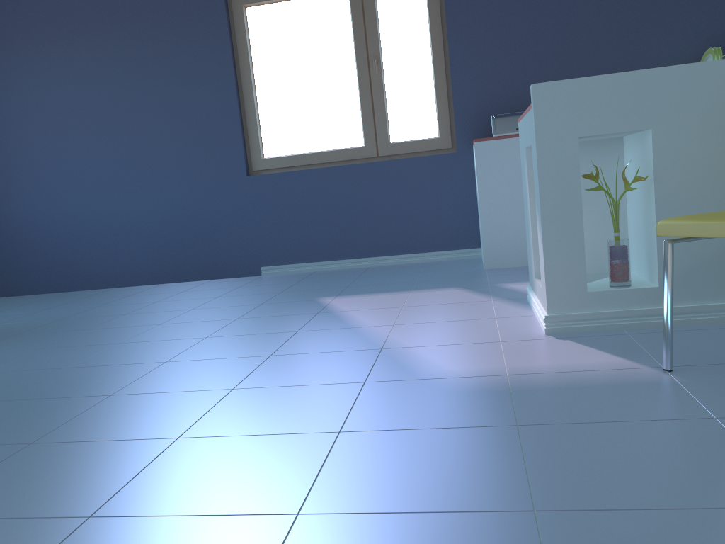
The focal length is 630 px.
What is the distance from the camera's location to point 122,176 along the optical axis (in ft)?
15.0

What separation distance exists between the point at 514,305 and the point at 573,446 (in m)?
1.39

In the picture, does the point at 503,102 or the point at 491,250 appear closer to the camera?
the point at 491,250

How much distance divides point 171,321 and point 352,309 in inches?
35.2

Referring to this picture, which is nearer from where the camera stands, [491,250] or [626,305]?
[626,305]

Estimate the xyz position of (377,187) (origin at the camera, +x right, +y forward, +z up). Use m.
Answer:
(0.10, 4.29, 0.58)

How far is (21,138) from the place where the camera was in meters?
4.67

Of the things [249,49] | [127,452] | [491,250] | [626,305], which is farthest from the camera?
[249,49]

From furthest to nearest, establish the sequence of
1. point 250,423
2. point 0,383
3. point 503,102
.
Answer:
point 503,102 → point 0,383 → point 250,423

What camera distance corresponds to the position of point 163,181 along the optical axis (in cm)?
454

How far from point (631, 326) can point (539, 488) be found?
1116mm

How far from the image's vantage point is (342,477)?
1.18 m

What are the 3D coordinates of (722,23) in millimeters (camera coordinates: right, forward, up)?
(2180, 3802, 1503)

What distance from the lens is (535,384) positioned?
1577mm

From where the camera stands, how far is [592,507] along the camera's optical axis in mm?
982

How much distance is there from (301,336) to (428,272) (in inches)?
60.6

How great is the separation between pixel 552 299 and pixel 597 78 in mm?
699

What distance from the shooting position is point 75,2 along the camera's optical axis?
4451 mm

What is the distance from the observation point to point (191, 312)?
127 inches

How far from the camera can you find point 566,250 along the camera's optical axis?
6.62 ft

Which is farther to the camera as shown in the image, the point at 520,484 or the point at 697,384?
the point at 697,384

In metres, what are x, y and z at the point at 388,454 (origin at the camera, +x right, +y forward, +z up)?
(0.05, 1.26, -0.37)

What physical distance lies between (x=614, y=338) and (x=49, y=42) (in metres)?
4.40
